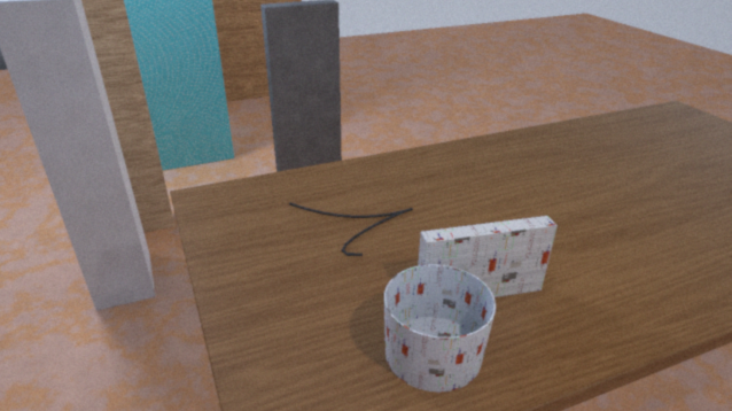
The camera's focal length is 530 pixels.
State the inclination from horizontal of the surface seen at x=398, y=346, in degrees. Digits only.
87
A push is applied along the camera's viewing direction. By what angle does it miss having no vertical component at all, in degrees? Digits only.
31
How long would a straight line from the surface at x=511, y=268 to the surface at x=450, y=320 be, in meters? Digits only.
0.119
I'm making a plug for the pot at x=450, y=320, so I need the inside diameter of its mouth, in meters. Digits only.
0.131
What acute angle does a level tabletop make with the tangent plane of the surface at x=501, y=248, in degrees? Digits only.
90
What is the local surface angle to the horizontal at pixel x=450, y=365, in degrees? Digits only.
87
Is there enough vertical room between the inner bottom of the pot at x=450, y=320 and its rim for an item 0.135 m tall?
nope
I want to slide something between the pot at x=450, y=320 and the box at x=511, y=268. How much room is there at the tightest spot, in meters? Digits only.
0.019
